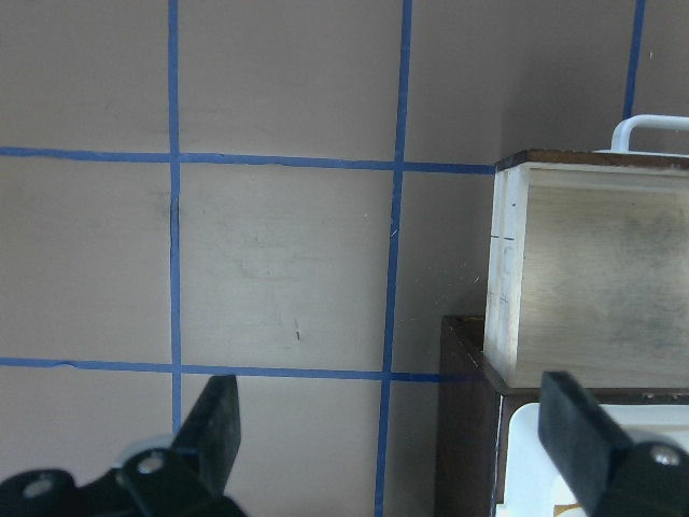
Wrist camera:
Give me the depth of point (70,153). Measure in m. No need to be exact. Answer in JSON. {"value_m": 0.54}
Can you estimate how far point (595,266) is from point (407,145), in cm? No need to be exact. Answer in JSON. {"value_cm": 22}
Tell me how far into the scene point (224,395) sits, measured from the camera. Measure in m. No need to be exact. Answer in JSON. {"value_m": 0.13}
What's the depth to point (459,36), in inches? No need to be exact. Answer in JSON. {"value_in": 21}
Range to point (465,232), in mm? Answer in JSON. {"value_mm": 552}
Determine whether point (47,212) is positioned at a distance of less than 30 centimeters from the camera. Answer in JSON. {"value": false}
